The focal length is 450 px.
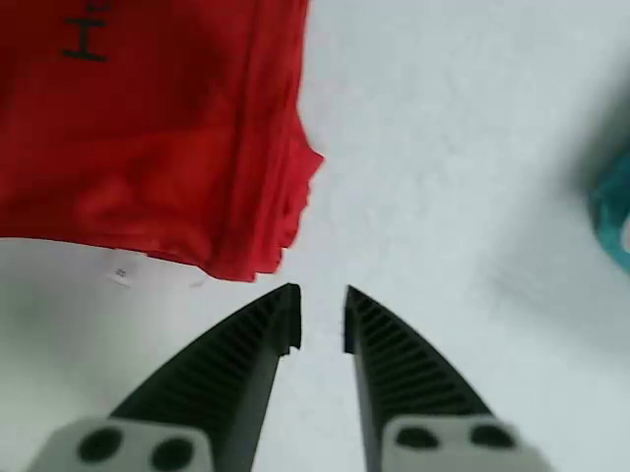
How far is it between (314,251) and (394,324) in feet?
0.407

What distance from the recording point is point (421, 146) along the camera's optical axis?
228 mm

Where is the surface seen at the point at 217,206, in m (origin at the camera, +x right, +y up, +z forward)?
(-0.044, 0.011, 0.211)

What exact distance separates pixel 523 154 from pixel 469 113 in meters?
0.036

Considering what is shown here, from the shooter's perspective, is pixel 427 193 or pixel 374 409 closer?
pixel 374 409

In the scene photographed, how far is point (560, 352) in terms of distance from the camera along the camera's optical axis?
256mm

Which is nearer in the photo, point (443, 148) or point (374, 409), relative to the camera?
point (374, 409)

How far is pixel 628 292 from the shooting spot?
25.0cm

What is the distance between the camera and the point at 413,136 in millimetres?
227

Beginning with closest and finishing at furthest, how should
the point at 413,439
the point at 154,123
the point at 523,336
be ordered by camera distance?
the point at 413,439 < the point at 154,123 < the point at 523,336

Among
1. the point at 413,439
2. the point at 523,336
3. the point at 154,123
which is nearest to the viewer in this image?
the point at 413,439

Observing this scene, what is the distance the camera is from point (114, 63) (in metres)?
0.200

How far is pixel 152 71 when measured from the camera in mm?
201

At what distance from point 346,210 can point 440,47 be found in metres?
0.092

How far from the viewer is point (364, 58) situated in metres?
0.217

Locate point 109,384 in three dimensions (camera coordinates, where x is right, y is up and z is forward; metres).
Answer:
(-0.110, -0.086, 0.247)

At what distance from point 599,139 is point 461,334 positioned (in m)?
0.126

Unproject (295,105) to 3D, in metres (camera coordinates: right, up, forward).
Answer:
(-0.006, 0.059, 0.213)

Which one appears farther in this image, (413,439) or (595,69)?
(595,69)

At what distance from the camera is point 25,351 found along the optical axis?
0.238m

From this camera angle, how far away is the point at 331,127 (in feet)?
0.734

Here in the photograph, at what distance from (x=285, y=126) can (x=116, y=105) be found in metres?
0.076

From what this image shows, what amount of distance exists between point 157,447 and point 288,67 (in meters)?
0.171
